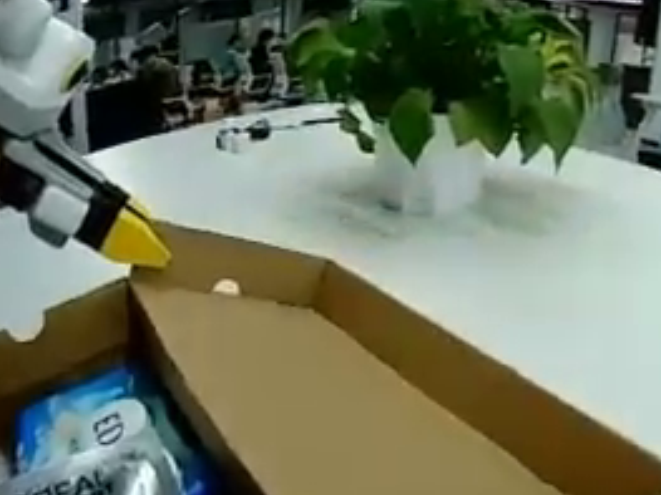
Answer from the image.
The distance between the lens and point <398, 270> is 506 millimetres.
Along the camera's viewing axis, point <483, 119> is 539 millimetres out.
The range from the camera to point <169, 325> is 277 millimetres.
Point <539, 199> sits 690 millimetres from the camera.
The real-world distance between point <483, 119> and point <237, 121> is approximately 1127 millimetres.
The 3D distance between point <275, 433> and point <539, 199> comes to 591 millimetres.
